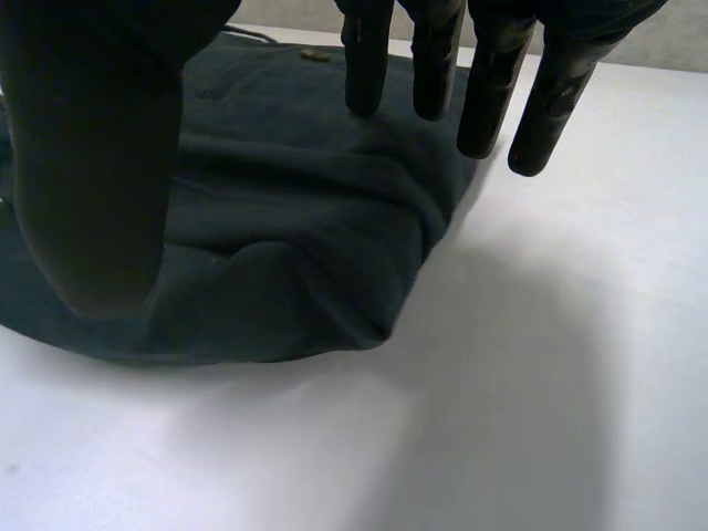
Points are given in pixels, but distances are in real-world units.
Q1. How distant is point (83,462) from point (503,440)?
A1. 4.7 inches

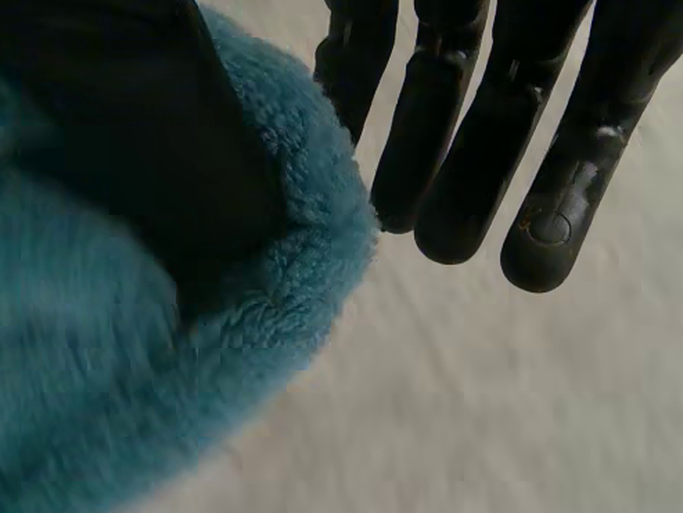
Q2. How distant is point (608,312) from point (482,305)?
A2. 4.2 inches

